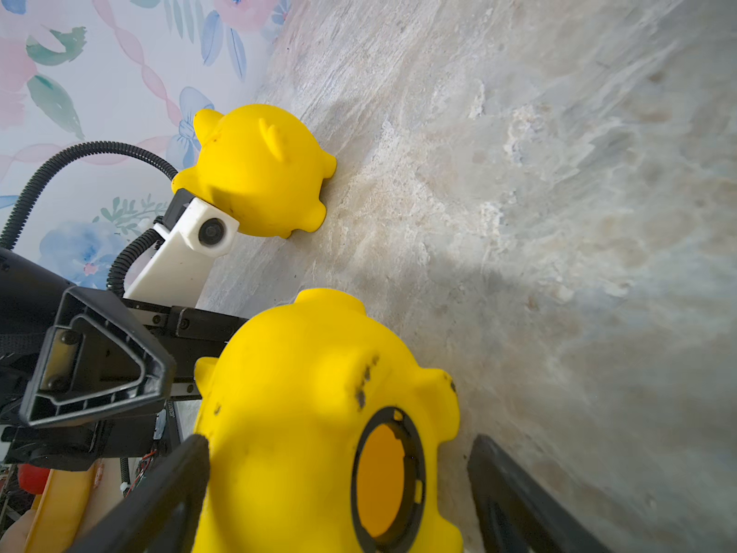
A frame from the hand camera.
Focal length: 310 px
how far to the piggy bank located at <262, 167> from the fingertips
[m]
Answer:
0.194 meters.
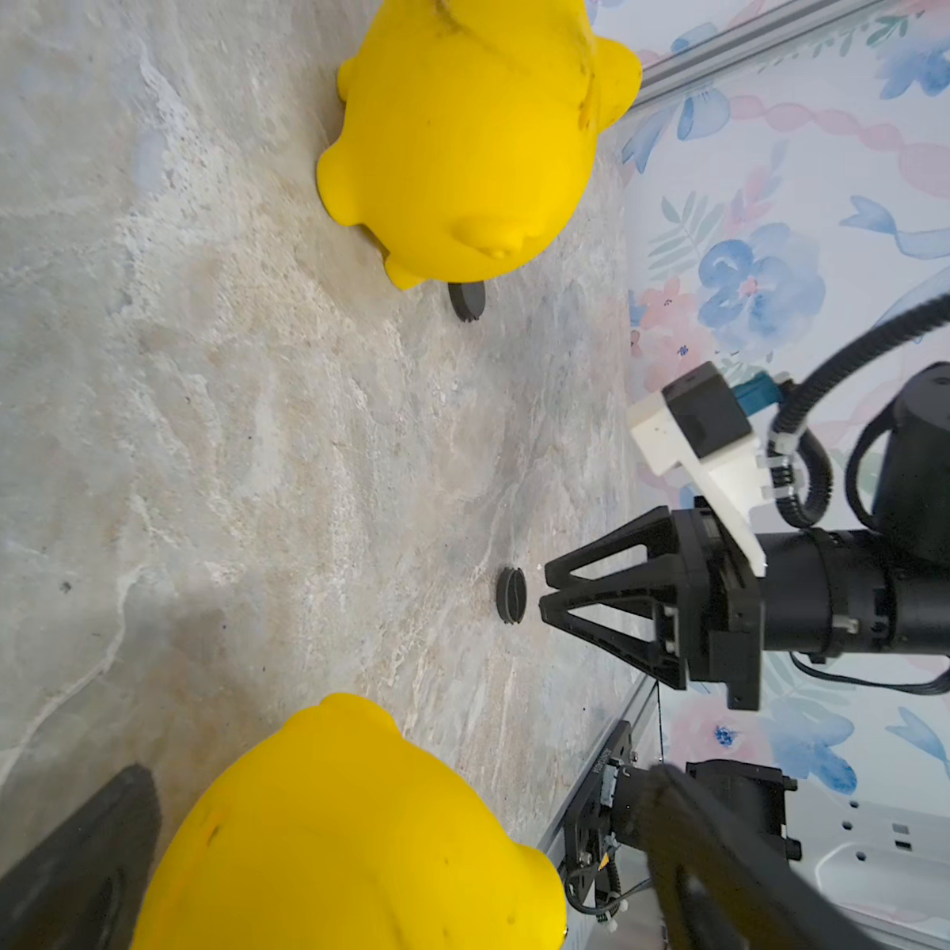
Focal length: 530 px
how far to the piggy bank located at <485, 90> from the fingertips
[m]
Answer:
0.192 meters.
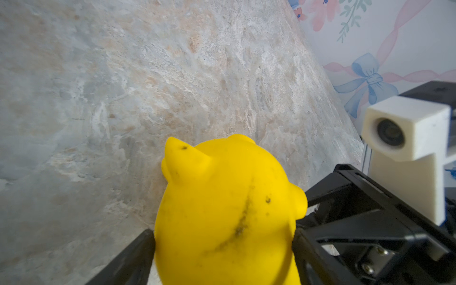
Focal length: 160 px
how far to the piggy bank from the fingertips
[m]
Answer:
0.022 meters.
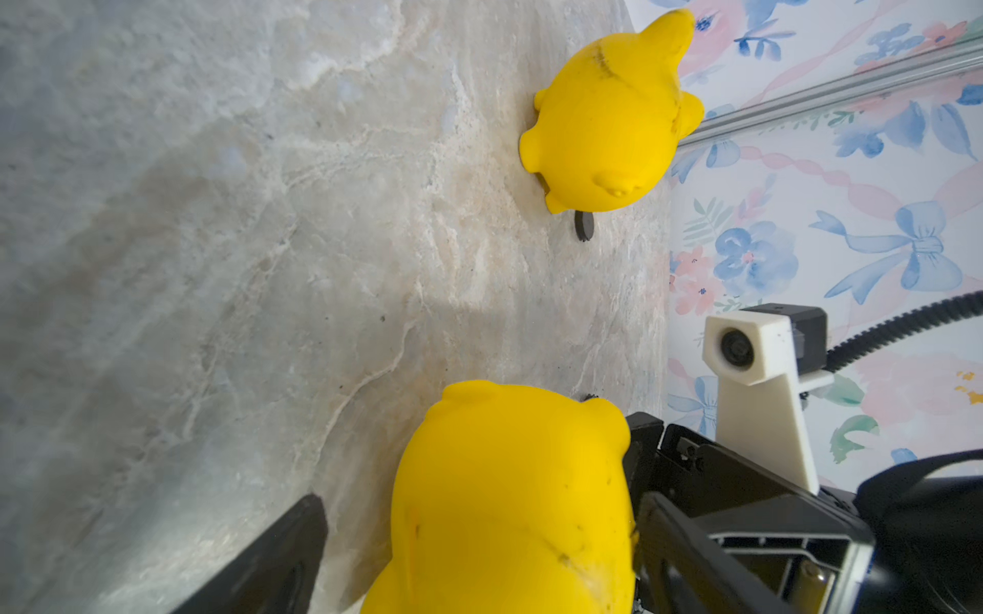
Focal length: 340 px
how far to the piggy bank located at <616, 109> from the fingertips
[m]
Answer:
0.222 meters.
